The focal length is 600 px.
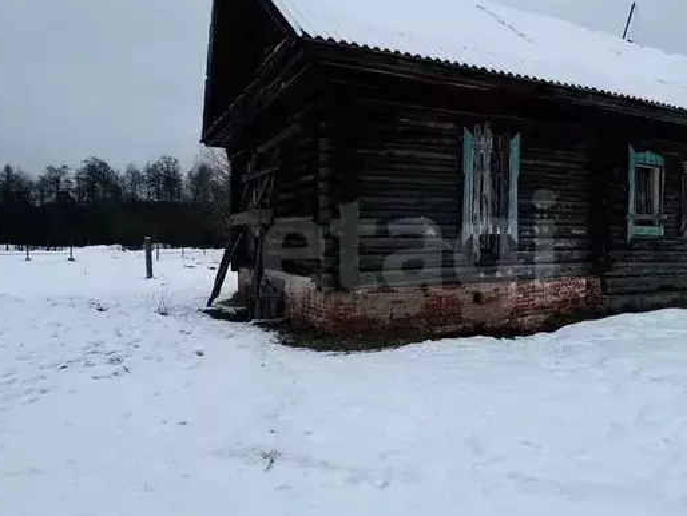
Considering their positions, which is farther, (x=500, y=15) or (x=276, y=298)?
(x=500, y=15)

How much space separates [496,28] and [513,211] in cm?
408

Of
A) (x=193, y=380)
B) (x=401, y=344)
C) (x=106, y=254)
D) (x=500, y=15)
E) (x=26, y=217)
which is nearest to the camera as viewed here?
(x=193, y=380)

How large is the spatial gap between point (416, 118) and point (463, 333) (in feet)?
10.6

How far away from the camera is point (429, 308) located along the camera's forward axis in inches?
342

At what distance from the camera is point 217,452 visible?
4.79 m

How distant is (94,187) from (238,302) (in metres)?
68.1

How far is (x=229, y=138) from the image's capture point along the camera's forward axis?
13.6m

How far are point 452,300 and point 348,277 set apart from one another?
1.69m

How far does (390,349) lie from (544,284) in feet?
10.9

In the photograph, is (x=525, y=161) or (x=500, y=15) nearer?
(x=525, y=161)

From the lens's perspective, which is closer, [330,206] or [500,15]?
[330,206]

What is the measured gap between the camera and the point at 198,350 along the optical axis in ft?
25.0

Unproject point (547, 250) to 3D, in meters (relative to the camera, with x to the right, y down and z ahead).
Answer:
(3.38, -0.12, 9.65)

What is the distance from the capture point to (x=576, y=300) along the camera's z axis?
32.8 feet

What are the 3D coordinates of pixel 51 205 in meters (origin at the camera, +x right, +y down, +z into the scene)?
(-28.36, -5.19, 62.83)

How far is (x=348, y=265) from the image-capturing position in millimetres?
8278

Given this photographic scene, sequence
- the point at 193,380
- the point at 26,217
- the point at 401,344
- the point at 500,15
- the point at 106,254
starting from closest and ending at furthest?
1. the point at 193,380
2. the point at 401,344
3. the point at 500,15
4. the point at 106,254
5. the point at 26,217

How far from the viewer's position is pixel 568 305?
9914 mm

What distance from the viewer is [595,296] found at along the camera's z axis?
10169 mm

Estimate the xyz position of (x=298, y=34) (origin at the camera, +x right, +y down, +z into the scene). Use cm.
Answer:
(-51, -264, 719)

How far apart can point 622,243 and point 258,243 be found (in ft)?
21.2

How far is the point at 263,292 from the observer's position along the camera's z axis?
10.8 metres
